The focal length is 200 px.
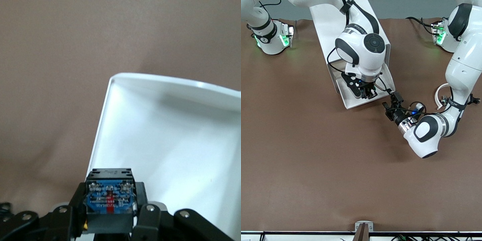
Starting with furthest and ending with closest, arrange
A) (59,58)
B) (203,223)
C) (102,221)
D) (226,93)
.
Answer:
1. (59,58)
2. (226,93)
3. (102,221)
4. (203,223)

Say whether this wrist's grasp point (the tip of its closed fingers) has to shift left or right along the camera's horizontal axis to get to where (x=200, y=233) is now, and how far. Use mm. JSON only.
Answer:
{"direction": "right", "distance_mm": 46}

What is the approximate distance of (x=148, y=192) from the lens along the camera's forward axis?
0.757ft

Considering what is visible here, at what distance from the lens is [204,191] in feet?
0.716

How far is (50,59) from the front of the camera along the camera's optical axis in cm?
28.4

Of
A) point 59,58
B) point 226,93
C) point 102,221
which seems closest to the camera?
point 102,221

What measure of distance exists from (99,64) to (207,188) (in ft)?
0.715

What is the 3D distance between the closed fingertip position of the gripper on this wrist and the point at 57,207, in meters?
0.055

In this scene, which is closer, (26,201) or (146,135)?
(146,135)

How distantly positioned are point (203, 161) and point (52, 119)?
0.212m

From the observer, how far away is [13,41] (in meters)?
0.281

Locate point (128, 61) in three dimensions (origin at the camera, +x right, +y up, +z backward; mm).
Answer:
(12, 88, -290)

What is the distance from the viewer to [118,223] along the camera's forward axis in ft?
0.407

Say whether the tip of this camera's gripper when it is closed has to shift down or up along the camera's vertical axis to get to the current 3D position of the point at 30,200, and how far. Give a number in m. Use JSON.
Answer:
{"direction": "down", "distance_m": 0.059}

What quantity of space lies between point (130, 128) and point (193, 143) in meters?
0.072

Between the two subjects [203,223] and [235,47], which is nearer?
[203,223]

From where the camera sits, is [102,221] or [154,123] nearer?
[102,221]

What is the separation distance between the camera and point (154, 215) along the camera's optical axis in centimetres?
10.8

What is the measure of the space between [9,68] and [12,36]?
46mm

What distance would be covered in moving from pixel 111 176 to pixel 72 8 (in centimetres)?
25.6

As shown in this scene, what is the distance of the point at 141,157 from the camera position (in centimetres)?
22.7

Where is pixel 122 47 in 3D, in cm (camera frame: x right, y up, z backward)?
(0.3, 10.8, -28.9)

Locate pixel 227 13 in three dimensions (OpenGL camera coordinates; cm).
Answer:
(16.6, 16.5, -29.5)

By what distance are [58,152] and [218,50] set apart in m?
0.290

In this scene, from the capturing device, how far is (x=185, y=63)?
29.4cm

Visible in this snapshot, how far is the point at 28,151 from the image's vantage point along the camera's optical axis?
28.7cm

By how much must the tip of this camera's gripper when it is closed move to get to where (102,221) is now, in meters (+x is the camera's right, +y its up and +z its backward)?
(-0.004, -0.004, 0.040)
